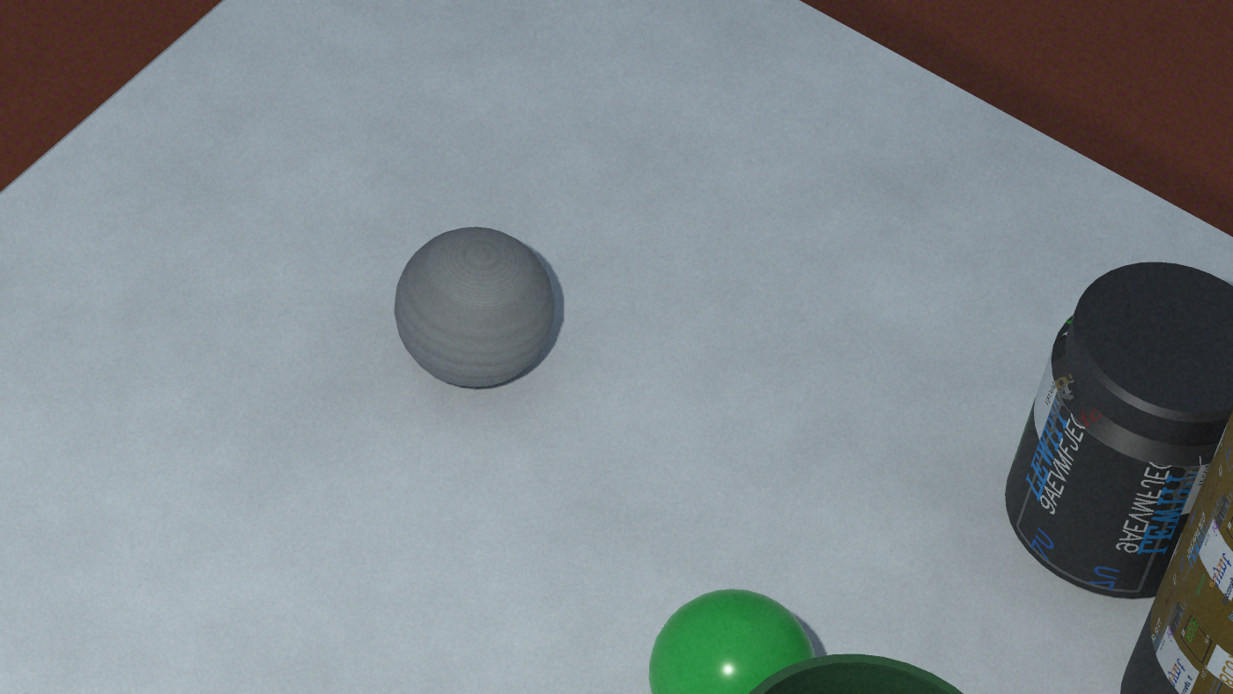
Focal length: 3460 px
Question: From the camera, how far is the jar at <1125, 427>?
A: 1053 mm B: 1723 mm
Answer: A

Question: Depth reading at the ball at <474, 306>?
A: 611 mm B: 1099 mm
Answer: B

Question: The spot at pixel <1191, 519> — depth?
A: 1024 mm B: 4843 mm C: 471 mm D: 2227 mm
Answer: A

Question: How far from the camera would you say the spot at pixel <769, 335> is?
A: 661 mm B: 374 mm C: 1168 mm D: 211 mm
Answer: C

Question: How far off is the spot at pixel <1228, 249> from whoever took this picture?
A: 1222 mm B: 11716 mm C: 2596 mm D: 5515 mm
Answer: A

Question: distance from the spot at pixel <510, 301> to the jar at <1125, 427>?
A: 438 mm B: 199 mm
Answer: B

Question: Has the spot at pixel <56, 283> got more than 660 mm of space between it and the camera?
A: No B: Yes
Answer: B

